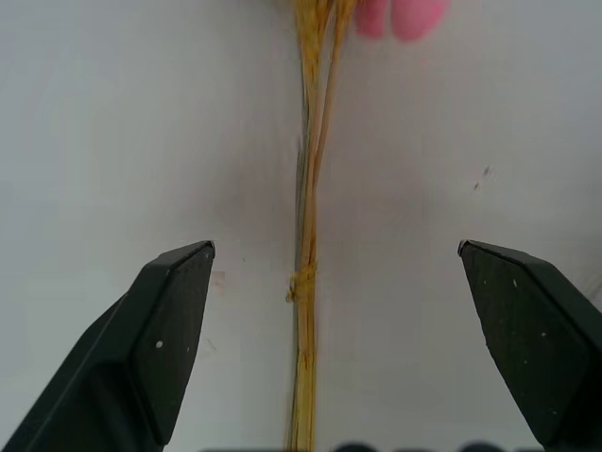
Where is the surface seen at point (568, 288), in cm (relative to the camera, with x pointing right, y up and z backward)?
(5.1, -1.2, -7.0)

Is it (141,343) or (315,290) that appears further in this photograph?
(315,290)

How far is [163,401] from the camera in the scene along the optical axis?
0.067m

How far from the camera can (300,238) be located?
13.9cm

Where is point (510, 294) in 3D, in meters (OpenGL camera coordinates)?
(0.045, -0.015, -0.079)

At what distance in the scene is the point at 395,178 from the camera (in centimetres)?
13.5

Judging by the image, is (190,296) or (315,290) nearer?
(190,296)

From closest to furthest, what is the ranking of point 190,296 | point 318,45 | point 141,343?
point 141,343 → point 190,296 → point 318,45

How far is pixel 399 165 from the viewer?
0.134m

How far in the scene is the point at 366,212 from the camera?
0.450ft

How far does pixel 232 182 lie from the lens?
13.7cm

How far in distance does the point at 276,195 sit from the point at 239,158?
1.9 cm

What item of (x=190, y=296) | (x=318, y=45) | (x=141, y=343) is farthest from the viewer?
(x=318, y=45)

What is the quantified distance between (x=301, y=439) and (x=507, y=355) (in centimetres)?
10.0

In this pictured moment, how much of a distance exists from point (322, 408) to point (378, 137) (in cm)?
10.9

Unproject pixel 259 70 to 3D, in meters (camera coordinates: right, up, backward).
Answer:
(-0.015, 0.055, -0.131)

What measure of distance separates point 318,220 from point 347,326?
0.043 m

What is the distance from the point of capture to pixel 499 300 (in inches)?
3.32

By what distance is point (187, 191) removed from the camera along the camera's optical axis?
137 mm

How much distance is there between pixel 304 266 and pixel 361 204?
31 mm

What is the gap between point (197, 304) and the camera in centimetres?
9.0

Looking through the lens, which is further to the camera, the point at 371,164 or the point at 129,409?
the point at 371,164
